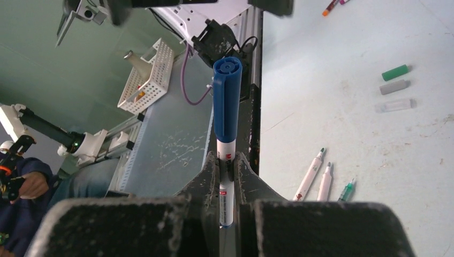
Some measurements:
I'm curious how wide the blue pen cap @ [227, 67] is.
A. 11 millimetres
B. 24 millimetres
A
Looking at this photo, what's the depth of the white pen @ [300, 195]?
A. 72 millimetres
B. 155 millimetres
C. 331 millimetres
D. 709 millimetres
C
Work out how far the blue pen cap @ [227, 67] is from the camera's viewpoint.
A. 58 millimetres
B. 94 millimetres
B
